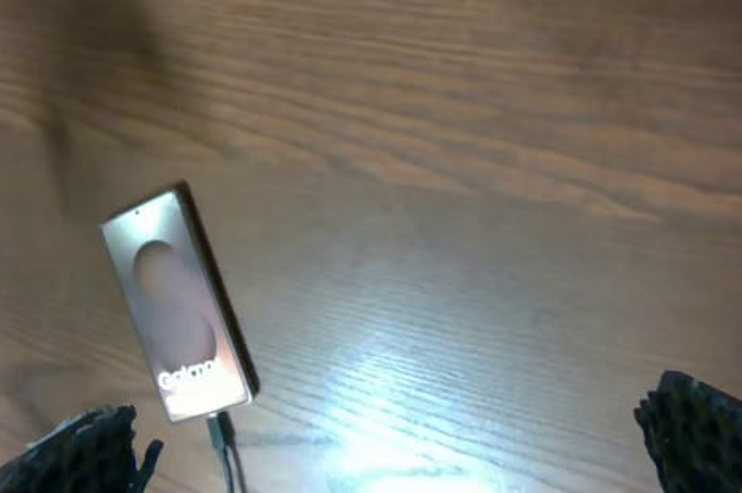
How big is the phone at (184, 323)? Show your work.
True size ≈ 16.3 cm
Edge pixels: (143, 200), (215, 413)
Size in the image = √((215 − 143)² + (413 − 200)²) = 225 px
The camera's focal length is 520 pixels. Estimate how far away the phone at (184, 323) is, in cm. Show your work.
Distance = focal length × true size / size in the image = 520 × 16.3 / 225 = 37.7 cm
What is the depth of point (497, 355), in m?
0.33
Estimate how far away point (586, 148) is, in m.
0.30
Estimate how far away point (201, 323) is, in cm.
37.1
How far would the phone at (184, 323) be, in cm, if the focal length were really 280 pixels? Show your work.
Distance = focal length × true size / size in the image = 280 × 16.3 / 225 = 20.3 cm
